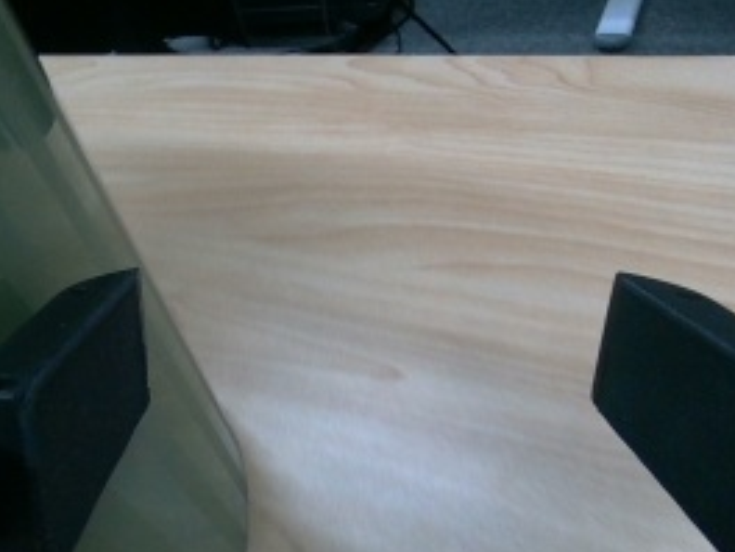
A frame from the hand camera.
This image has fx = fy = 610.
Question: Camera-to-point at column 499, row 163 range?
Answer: ~26.4 cm.

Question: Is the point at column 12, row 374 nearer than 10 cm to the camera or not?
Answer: Yep.

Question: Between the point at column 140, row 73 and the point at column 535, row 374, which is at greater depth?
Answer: The point at column 140, row 73.

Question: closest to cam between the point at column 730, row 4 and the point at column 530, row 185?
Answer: The point at column 530, row 185.

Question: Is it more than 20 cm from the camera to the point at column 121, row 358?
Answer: Nope.

